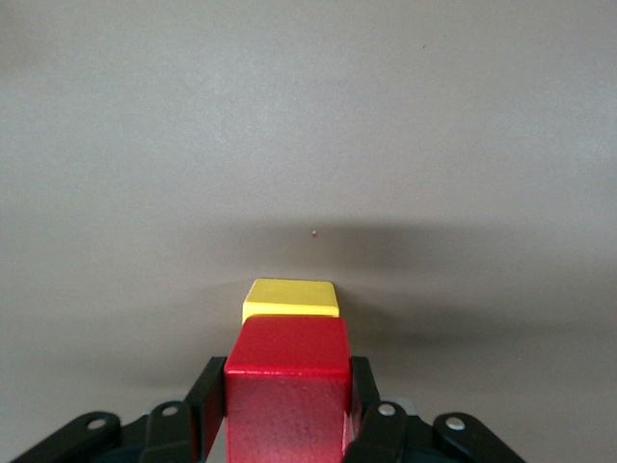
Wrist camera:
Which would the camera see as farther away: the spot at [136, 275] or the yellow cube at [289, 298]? The spot at [136, 275], by depth.
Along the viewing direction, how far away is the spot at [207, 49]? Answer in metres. Looks like 0.213 m.
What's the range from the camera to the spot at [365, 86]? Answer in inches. I'd estimate 8.6 in.
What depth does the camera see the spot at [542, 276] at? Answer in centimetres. Approximately 23.9 cm.
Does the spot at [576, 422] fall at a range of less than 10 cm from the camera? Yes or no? No
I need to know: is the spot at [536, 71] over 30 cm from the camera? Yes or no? No
